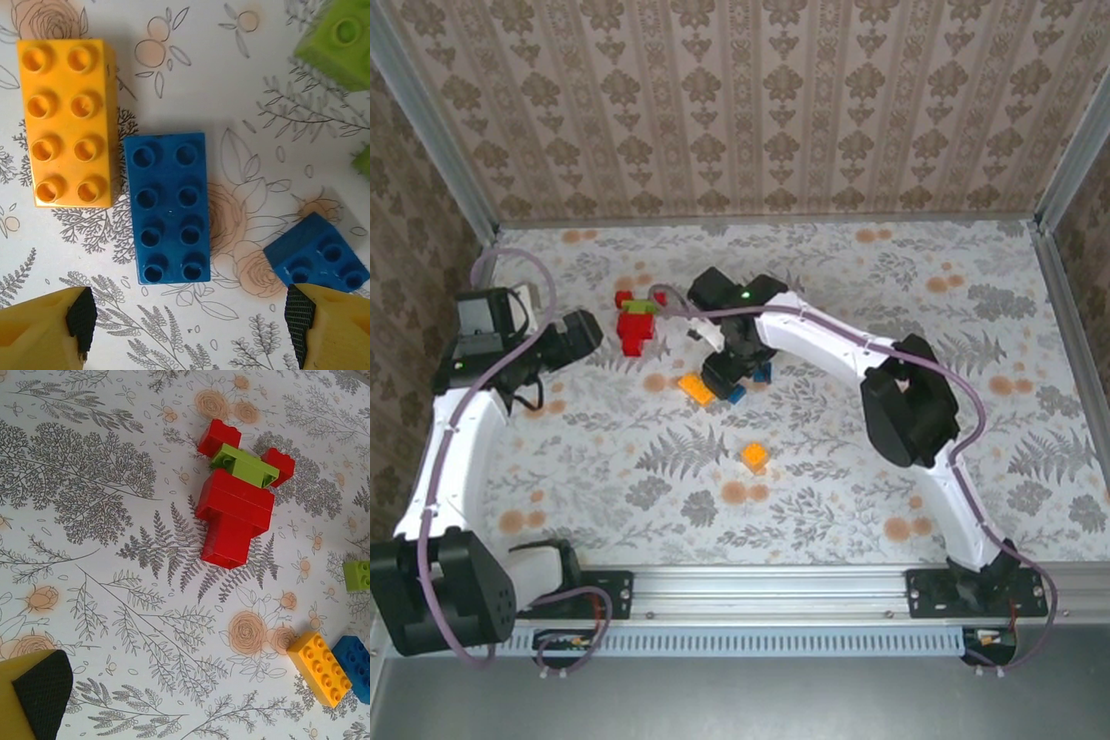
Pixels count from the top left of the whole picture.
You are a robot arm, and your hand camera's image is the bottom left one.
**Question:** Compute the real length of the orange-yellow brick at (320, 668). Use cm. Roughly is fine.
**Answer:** 7 centimeters

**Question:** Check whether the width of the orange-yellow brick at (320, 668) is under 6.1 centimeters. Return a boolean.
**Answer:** true

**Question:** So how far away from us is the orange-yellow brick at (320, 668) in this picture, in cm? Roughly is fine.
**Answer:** 29 centimeters

